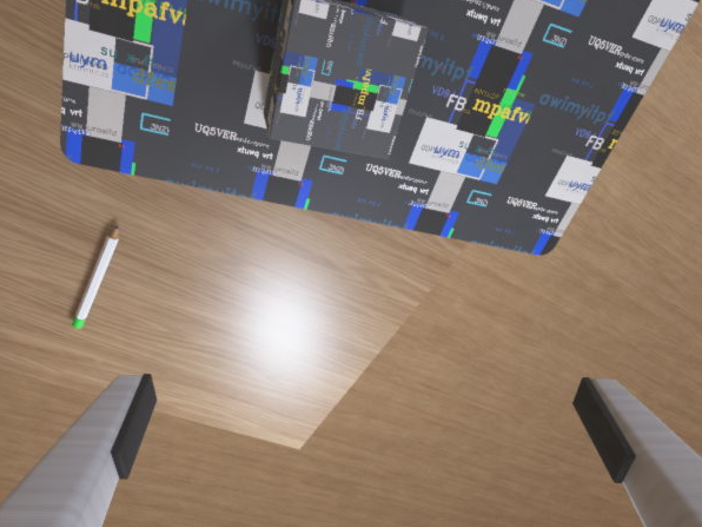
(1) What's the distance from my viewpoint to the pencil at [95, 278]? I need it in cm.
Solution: around 45.2 cm
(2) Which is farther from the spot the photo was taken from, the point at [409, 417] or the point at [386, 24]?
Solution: the point at [409, 417]
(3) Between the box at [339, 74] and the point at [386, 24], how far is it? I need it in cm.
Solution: around 4.4 cm
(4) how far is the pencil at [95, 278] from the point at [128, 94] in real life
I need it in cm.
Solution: around 16.8 cm
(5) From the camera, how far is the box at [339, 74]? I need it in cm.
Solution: around 34.9 cm
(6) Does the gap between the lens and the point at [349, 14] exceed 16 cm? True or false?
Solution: true
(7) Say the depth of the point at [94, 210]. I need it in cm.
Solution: around 42.7 cm
